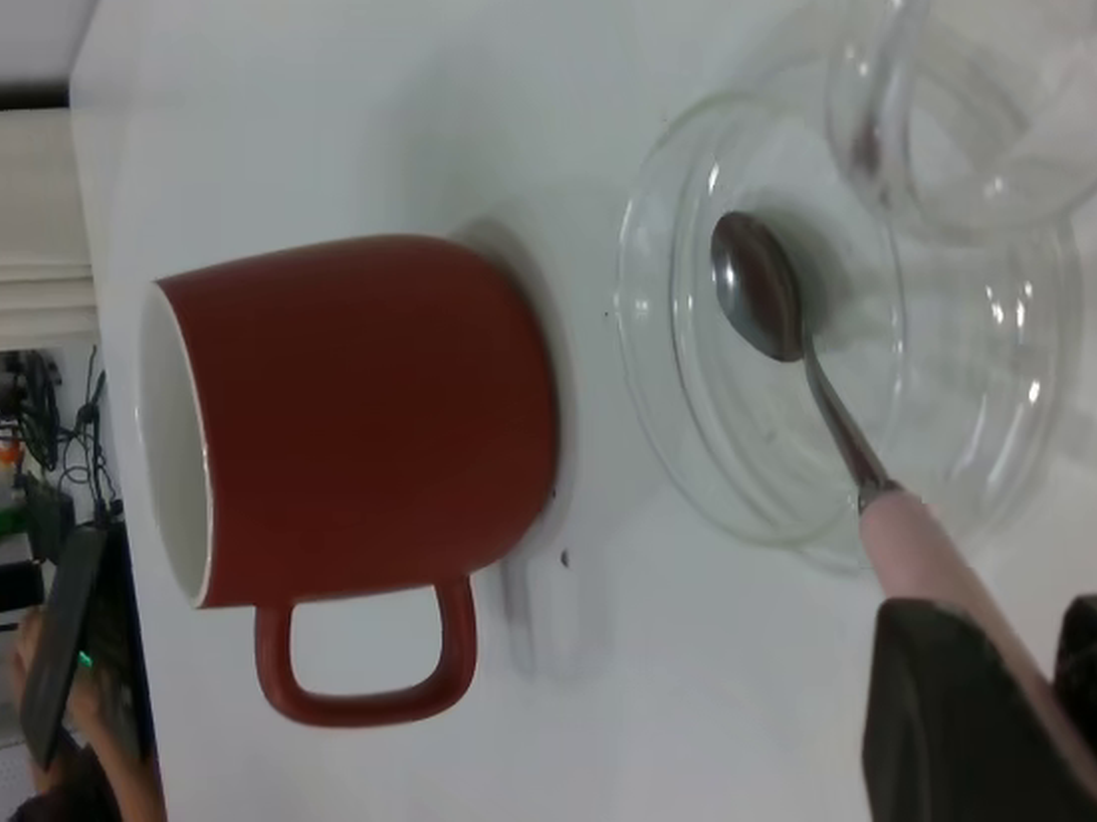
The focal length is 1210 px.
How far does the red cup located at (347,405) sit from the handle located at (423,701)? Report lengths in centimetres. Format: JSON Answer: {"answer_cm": 9.1}
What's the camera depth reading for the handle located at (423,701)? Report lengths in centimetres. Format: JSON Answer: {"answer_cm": 31.4}
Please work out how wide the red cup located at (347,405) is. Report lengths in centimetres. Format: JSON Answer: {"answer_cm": 10.6}
